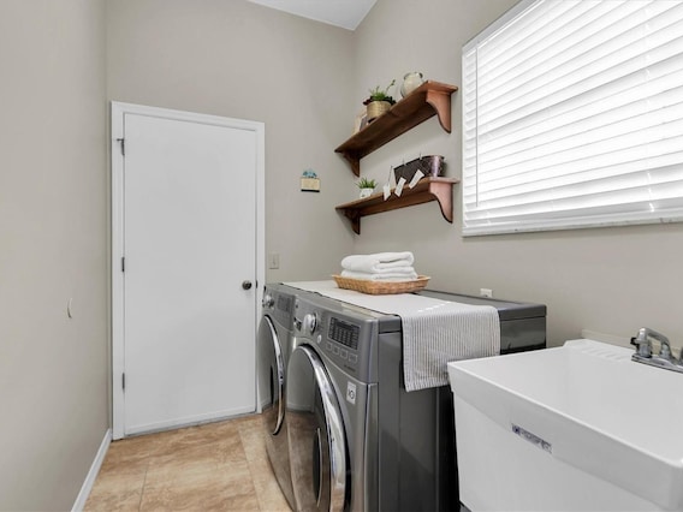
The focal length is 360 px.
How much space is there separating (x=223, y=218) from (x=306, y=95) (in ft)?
3.84

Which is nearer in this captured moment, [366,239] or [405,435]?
[405,435]

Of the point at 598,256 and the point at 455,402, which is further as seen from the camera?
the point at 598,256

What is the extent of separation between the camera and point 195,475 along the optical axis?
1.89 m

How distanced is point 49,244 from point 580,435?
5.28 ft

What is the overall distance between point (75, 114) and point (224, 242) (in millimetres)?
1115

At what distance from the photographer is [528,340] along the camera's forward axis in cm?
117

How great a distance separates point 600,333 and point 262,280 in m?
2.04

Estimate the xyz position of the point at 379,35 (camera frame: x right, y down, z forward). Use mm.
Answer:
(273, -1574, 2575)

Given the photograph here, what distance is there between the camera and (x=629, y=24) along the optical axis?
3.44ft

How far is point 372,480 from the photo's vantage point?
945 mm

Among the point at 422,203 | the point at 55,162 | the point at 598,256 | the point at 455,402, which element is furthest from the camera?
the point at 422,203

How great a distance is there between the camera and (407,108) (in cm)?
202

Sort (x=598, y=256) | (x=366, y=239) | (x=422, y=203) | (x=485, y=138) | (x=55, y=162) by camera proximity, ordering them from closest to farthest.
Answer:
(x=598, y=256) < (x=55, y=162) < (x=485, y=138) < (x=422, y=203) < (x=366, y=239)

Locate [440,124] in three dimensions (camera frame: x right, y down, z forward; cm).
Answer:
(51, -68, 185)

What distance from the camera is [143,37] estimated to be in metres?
2.38

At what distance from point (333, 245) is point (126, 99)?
169 centimetres

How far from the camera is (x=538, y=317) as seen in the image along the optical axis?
1175mm

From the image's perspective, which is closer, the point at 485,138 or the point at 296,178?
the point at 485,138

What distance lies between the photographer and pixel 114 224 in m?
2.28

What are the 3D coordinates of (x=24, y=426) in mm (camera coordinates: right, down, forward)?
(-911, 490, 1069)

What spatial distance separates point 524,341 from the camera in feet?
3.80

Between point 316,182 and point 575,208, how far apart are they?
1.94 meters
